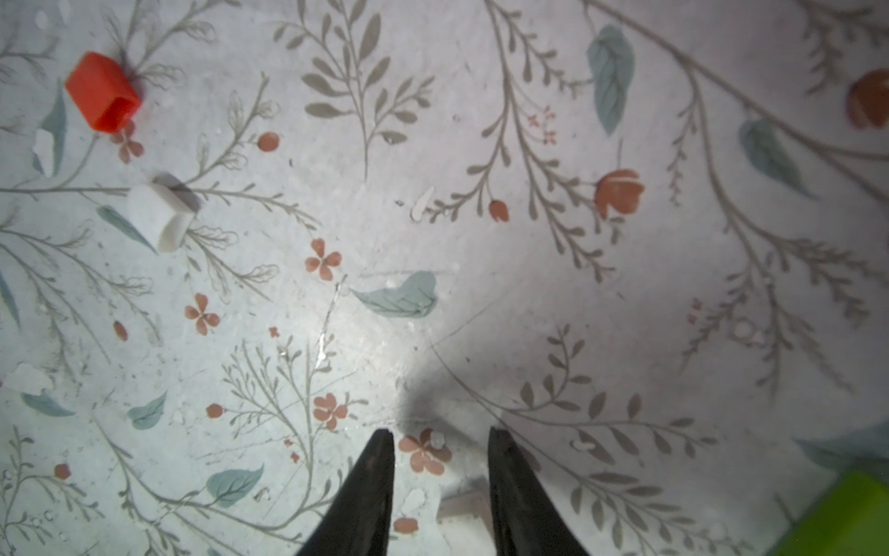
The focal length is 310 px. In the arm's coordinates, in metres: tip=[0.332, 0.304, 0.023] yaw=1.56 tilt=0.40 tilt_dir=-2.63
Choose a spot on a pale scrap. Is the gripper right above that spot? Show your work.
Pale scrap: at (461, 508)
Where the gripper would land: (446, 436)
Gap right in the picture ≈ 0.005 m
Gap up in the picture ≈ -0.024 m
Picture right, in the arm's axes = (cos(yaw), sin(yaw)) = (cos(1.56), sin(1.56)) = (0.011, 1.000)
Picture up, in the arm's axes = (-sin(yaw), cos(yaw)) = (-1.000, 0.011)
Move = gap right * picture right + gap up * picture up = 0.005 * (0.011, 1.000) + (-0.024) * (-1.000, 0.011) = (0.024, 0.005) m
Goal = tip + move = (0.332, 0.304) + (0.024, 0.005) = (0.356, 0.309) m
Length of the move = sqrt(0.024^2 + 0.005^2) = 0.025 m
Lined up (within 0.02 m)? 0.025 >= 0.02, so no
